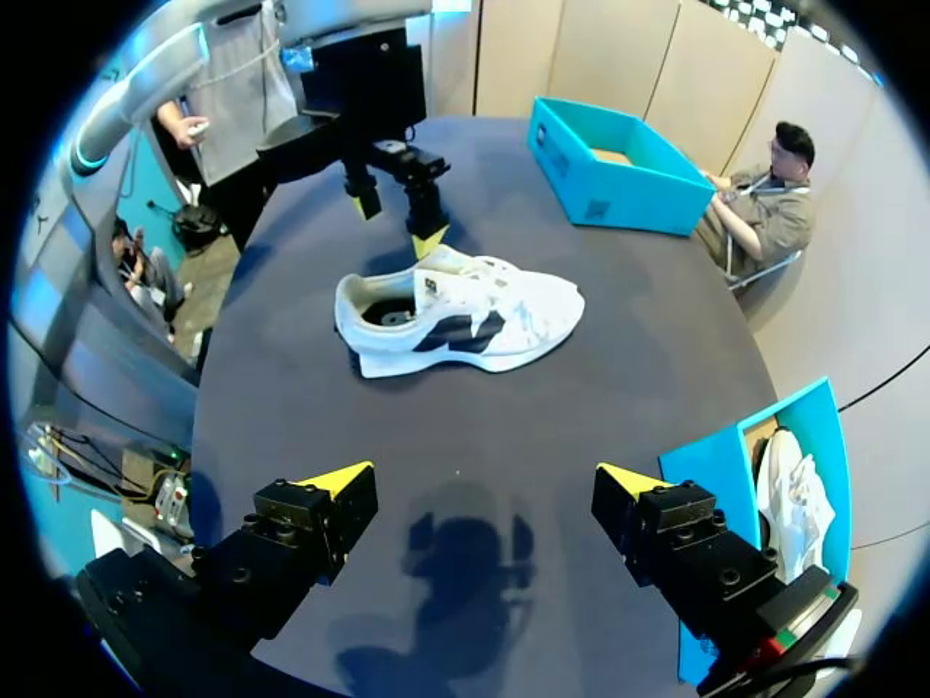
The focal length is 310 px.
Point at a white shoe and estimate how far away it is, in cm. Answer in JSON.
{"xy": [491, 316], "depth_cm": 31.7}
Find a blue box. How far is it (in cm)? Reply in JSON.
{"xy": [657, 192], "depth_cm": 42.9}
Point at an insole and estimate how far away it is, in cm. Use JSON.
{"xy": [388, 313], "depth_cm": 34.0}
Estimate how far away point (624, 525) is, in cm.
8.2
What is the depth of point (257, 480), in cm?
27.8
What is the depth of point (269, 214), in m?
0.494
